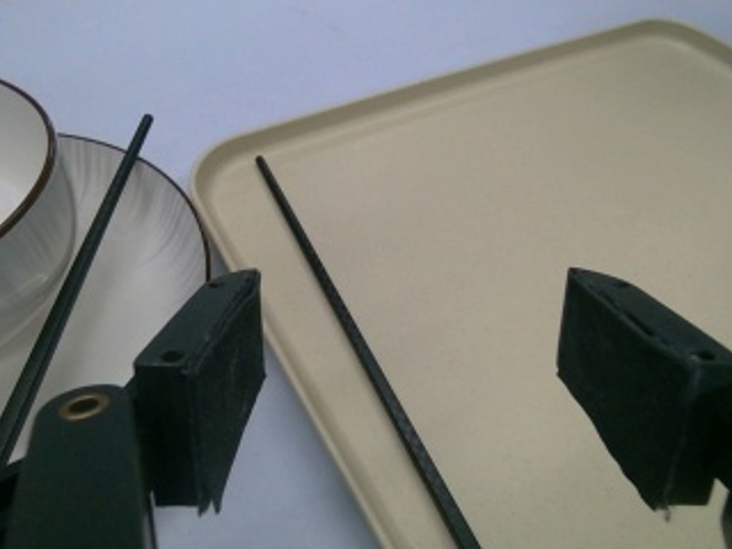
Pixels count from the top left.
How far is the tray near 540,216 from where the picture was taken? No need to be exact.
10 inches
distance camera the chopstick near 353,337
No need to be exact.
8 inches
What's the depth of the spot at 104,337 in this frame? No need to be exact.
7 inches
Which object has the greater depth, the spot at 607,243 or the spot at 65,184?
the spot at 607,243
In this picture, how far from the camera is the spot at 122,330? No need to be exact.
7 inches
For this image, is the camera closer to the spot at 234,245 or not, when compared with the spot at 60,62? Return a boolean.
true
